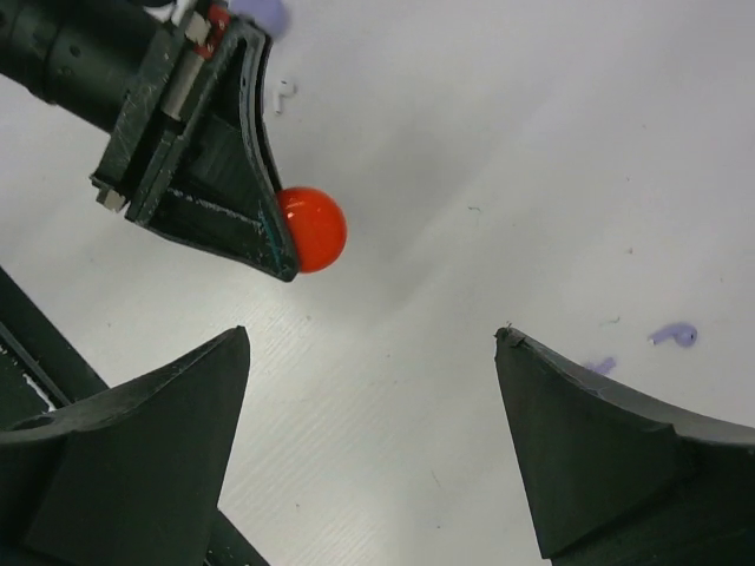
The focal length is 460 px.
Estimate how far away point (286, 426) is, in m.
0.353
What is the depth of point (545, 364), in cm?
10.8
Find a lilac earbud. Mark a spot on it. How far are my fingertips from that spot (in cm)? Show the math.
Where the fingertips would meet: at (371, 336), depth ≈ 14.9 cm
Lilac earbud: at (682, 333), depth ≈ 34.0 cm
Ahead = object depth − fingertip depth = 34.0 − 14.9 = 19.1 cm
Right of the fingertips ≈ 22.9 cm
Down from the fingertips ≈ 1.9 cm
Distance = √(ahead² + right² + down²) = √(19.1² + 22.9² + 1.9²) = 29.9 cm
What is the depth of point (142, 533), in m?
0.081
